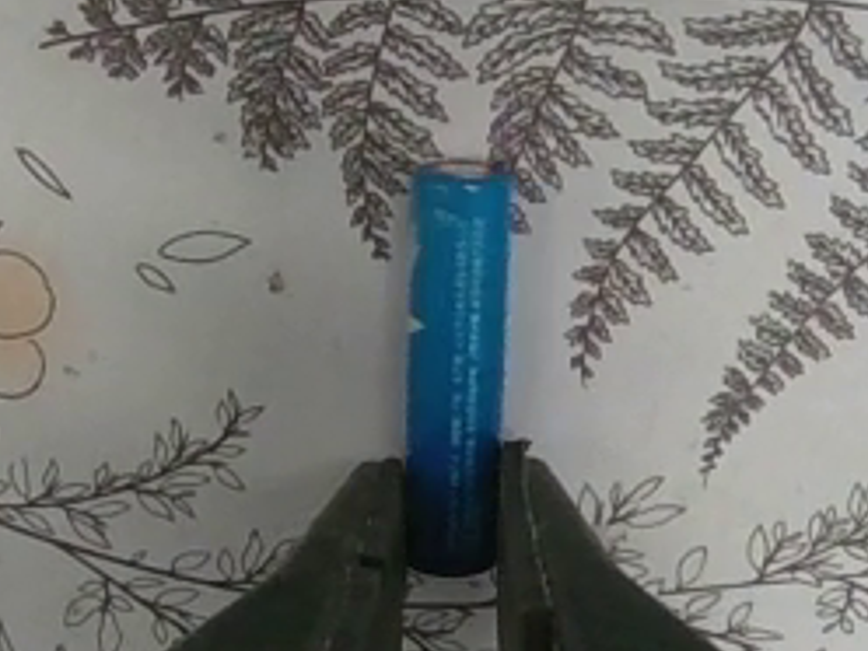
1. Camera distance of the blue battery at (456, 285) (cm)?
14.1cm
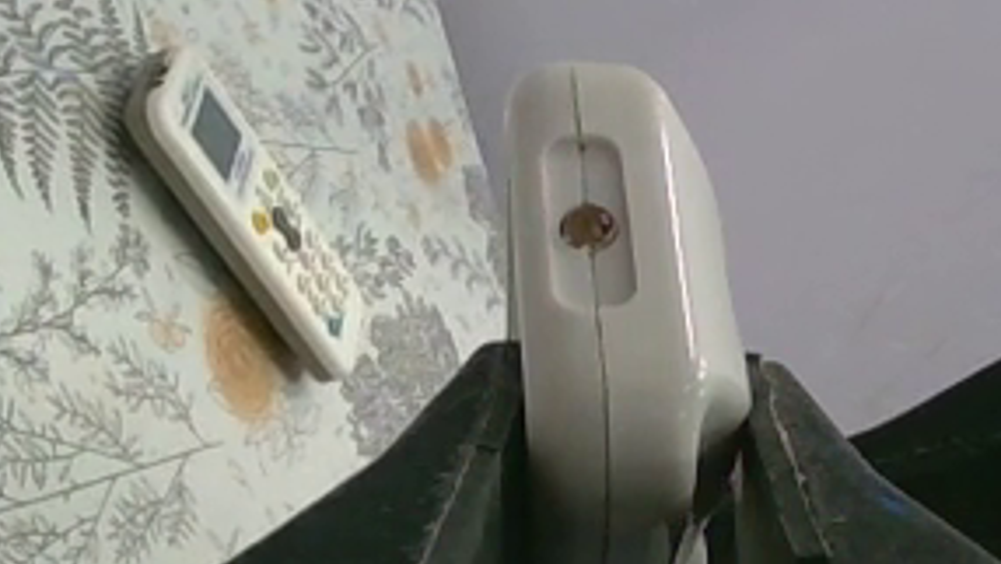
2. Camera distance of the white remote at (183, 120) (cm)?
44.4cm
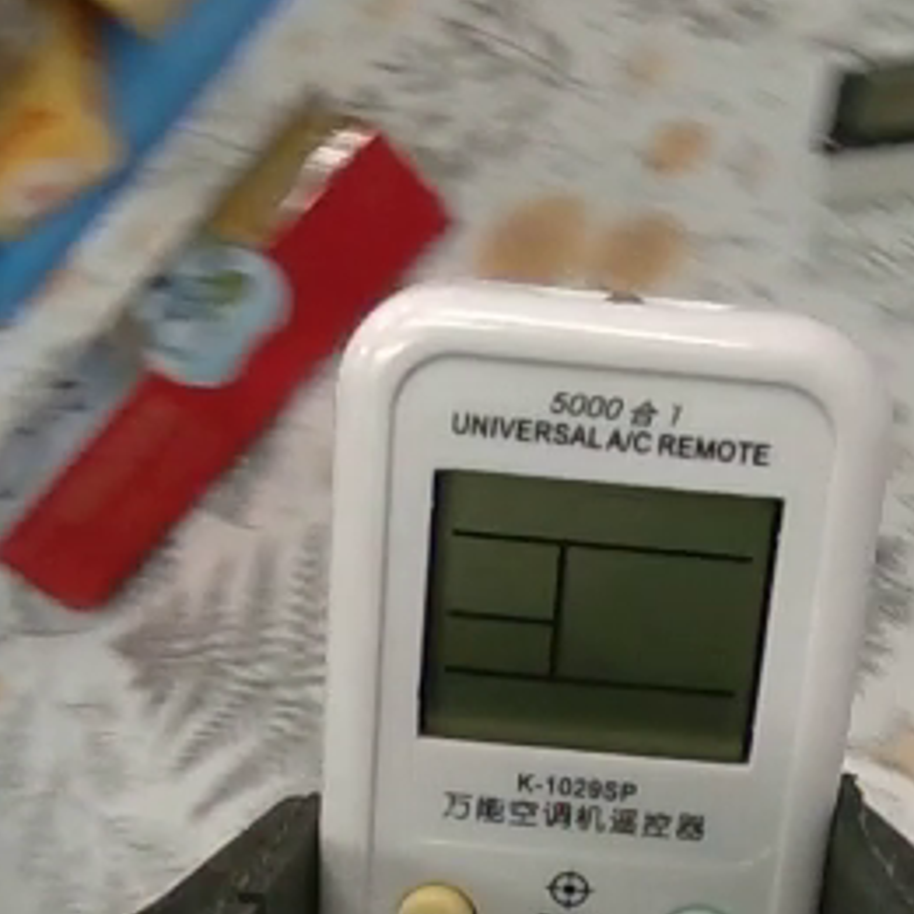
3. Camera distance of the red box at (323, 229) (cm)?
43.4cm
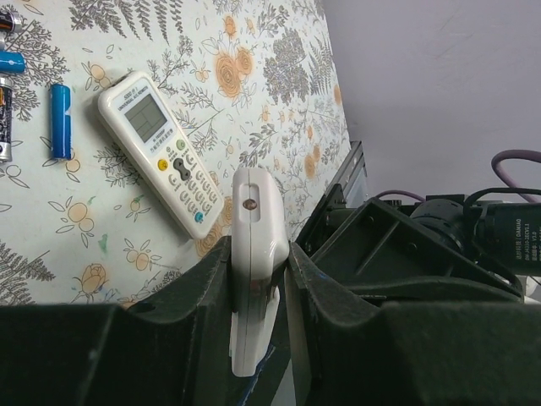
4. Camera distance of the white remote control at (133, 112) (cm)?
21.8cm
